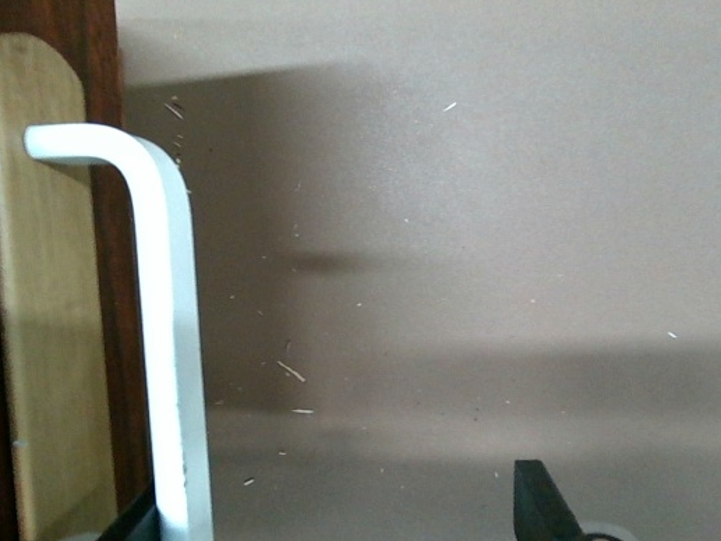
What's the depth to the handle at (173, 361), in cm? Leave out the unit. 11.4
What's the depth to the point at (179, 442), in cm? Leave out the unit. 11.5
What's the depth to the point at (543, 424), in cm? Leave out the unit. 24.8
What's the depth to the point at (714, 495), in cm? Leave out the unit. 23.2
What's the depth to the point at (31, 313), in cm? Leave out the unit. 12.4
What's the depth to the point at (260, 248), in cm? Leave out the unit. 27.4
